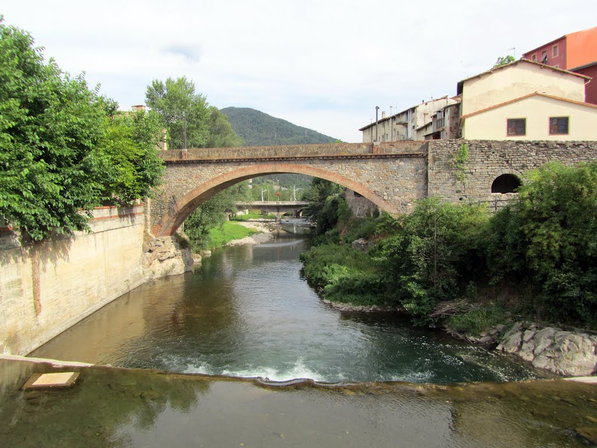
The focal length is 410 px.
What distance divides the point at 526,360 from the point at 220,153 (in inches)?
606

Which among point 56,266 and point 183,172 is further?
point 183,172

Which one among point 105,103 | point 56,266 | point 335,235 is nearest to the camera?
point 56,266

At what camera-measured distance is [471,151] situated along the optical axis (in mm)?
17516

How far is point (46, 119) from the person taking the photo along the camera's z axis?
10.5 m

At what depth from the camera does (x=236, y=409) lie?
8062 mm

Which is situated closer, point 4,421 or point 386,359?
point 4,421

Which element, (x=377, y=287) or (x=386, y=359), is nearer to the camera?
(x=386, y=359)

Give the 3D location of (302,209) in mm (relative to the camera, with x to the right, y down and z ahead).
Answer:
(533, -1742, 50438)

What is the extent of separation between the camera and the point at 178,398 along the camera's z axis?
846cm

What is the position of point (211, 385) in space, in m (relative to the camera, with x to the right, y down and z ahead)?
(-1.91, 3.54, 9.08)

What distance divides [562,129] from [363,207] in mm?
14230

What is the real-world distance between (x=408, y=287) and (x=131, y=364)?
27.6 feet

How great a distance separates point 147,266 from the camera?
20.6 m

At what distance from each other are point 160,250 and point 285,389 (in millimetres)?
14196

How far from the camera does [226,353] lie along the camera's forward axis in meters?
11.3

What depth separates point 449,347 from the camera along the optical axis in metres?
11.4

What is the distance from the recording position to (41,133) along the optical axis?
10.6m

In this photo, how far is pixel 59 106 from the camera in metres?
11.3

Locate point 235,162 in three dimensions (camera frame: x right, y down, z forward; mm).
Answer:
(-3052, -2996, 20141)

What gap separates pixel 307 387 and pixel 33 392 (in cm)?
556

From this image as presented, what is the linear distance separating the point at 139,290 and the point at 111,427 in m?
11.9

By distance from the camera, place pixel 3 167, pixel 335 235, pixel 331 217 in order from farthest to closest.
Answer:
pixel 331 217
pixel 335 235
pixel 3 167
